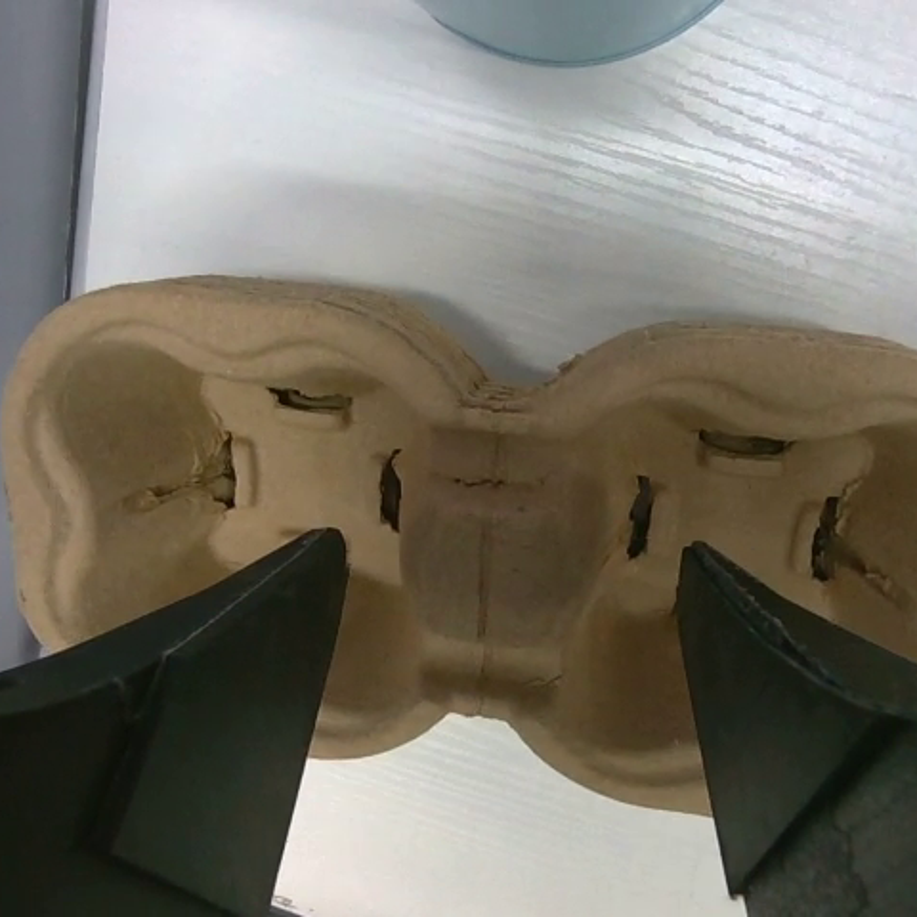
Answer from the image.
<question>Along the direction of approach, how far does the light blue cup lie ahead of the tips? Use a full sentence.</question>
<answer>The axial distance from the jaws to the light blue cup is 10.8 centimeters.</answer>
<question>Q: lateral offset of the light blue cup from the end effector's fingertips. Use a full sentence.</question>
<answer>Laterally, the light blue cup lies away from the gripper tips by 1.2 centimeters right.</answer>
